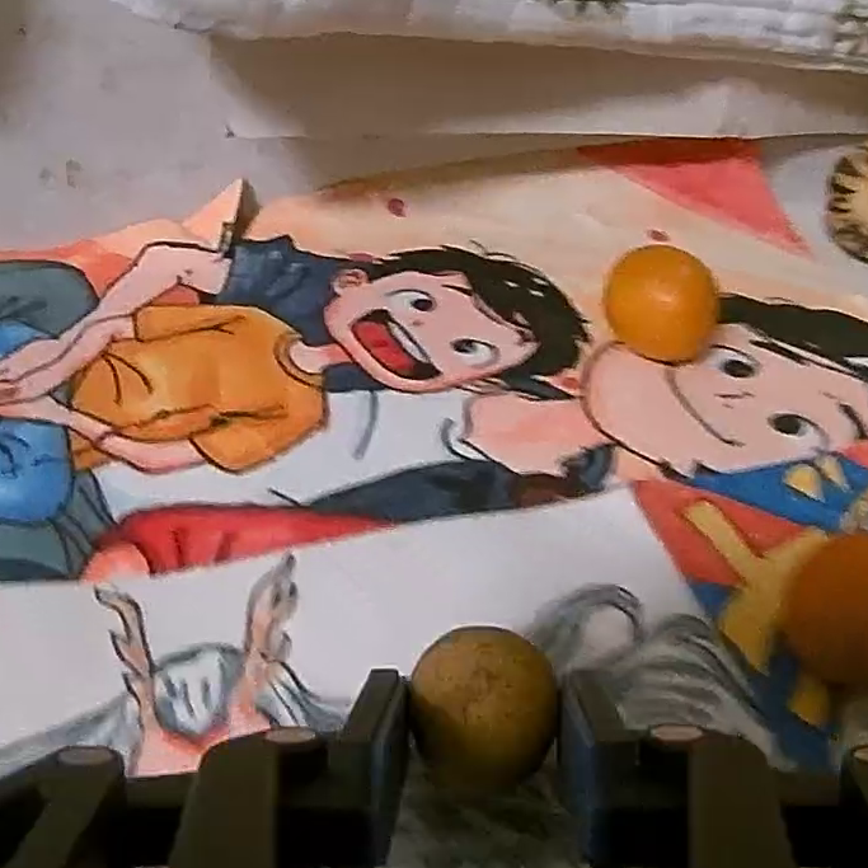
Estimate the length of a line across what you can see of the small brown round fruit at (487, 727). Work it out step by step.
Actual span ≈ 2.6 cm
Edges: (474, 625), (495, 789)
Span in pixels = sqrt((495 - 474)^2 + (789 - 625)^2) = 165 px
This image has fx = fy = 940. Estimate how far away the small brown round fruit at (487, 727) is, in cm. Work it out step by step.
Depth = focal length * actual span / span in pixels = 940 * 2.6 / 165 = 14.8 cm
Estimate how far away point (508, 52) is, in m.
0.279
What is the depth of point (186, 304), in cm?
27.7
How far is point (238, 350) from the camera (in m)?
0.261
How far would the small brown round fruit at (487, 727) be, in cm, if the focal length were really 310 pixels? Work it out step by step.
Depth = focal length * actual span / span in pixels = 310 * 2.6 / 165 = 4.9 cm
